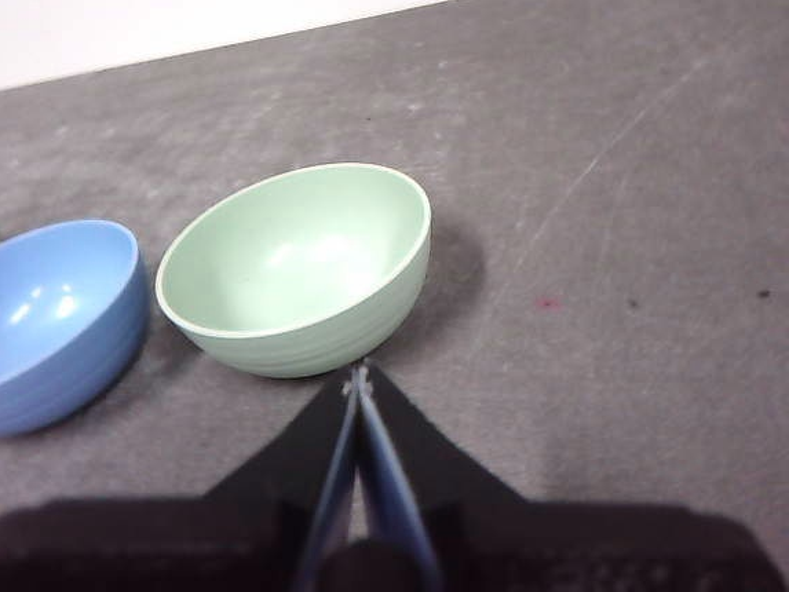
the green bowl at (295,276) left-right offset: 36 mm to the left.
hand lateral shift for the blue bowl at (25,331): 197 mm to the left.
the blue bowl at (25,331) camera distance: 370 mm.
the green bowl at (295,276) observed depth: 357 mm.
